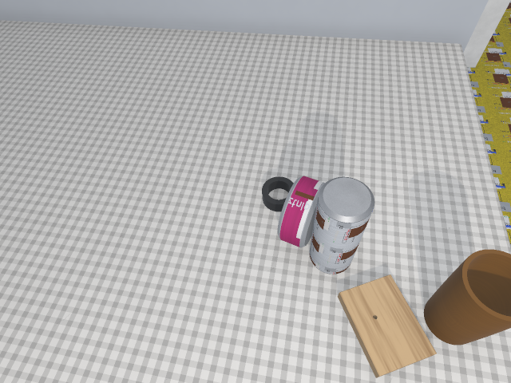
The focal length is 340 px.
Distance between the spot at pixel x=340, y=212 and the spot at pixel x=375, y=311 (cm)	14.0 cm
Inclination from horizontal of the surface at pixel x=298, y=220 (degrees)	46°
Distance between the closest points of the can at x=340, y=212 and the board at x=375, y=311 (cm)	2.4 cm
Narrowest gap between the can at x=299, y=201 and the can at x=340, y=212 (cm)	0.4 cm
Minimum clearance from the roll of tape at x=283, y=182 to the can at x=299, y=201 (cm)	0.6 cm
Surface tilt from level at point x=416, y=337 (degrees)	0°
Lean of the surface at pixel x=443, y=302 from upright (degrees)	2°
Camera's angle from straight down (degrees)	35°
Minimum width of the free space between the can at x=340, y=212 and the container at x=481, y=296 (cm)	8.8 cm
